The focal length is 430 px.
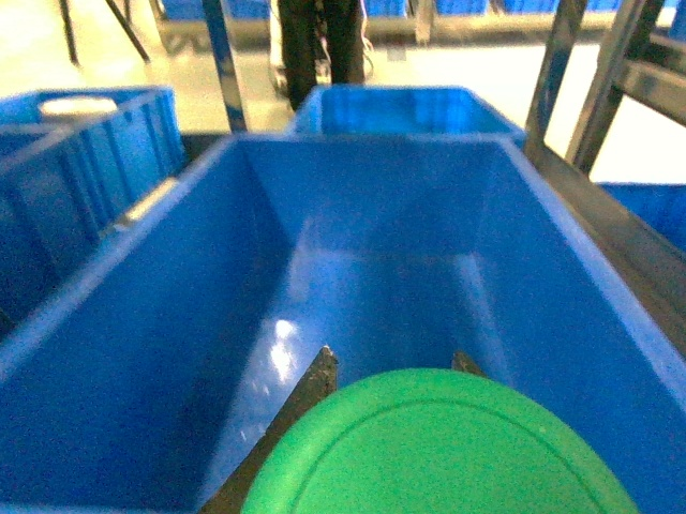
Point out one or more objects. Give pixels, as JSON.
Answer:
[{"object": "green button", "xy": [440, 443]}]

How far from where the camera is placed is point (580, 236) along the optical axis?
1.072ft

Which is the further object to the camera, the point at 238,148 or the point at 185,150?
the point at 185,150

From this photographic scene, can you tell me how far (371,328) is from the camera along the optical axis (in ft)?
1.657

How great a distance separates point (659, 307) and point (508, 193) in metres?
0.264

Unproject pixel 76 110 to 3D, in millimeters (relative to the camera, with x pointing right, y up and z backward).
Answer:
(-546, 313, -859)

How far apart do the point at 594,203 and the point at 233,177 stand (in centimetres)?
58.7

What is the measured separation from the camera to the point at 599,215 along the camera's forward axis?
2.312 feet

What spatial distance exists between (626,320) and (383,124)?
80.5cm

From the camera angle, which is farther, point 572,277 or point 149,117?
point 149,117

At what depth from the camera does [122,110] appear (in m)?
0.756

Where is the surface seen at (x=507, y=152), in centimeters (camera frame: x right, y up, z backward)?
(18.3, 13.2, -49.4)

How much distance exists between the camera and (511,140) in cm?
56.8

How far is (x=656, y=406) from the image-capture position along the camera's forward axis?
0.685 ft

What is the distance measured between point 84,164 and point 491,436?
2.352 feet

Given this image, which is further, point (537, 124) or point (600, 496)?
point (537, 124)

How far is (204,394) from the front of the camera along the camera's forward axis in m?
0.425

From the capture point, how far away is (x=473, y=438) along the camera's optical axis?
75 mm
